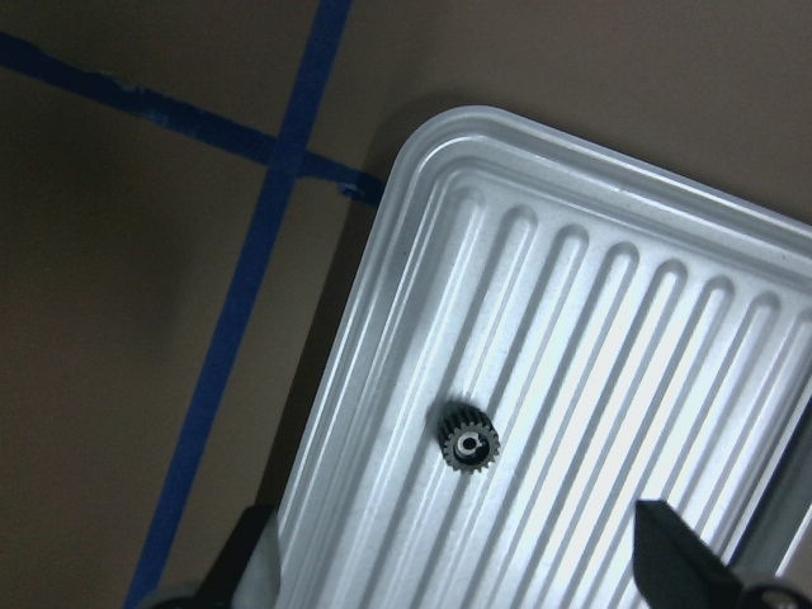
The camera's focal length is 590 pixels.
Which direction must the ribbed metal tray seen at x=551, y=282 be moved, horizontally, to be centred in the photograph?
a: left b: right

a

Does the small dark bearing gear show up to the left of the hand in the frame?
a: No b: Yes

a

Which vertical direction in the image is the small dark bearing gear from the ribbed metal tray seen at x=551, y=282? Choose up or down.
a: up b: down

b

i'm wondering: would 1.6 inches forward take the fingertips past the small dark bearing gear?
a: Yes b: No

b

